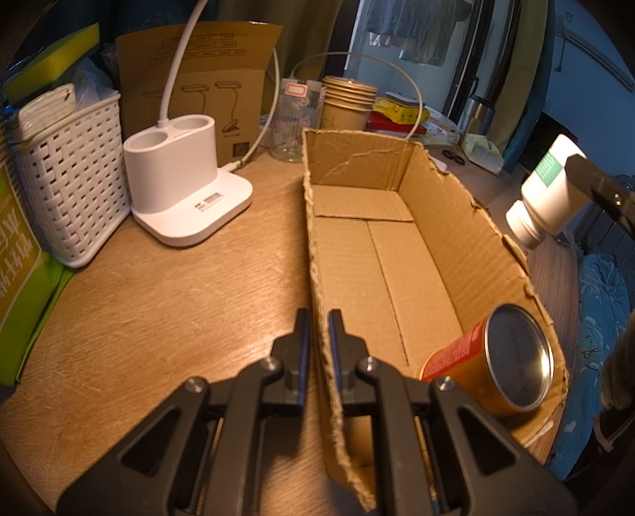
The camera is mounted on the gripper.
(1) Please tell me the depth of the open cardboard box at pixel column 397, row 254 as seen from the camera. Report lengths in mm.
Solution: 198 millimetres
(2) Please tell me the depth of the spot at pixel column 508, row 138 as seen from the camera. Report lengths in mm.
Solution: 777 millimetres
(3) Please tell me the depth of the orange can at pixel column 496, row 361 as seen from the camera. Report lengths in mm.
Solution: 72 millimetres
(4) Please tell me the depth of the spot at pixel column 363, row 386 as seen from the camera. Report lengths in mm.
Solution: 71 millimetres
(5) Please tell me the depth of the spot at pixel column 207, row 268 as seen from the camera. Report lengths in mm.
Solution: 162 millimetres
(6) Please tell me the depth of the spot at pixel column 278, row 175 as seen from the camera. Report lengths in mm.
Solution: 262 millimetres
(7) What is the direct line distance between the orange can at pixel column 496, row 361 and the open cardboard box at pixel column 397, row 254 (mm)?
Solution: 134 millimetres
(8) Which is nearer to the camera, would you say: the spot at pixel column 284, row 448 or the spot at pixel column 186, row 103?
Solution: The spot at pixel column 284, row 448
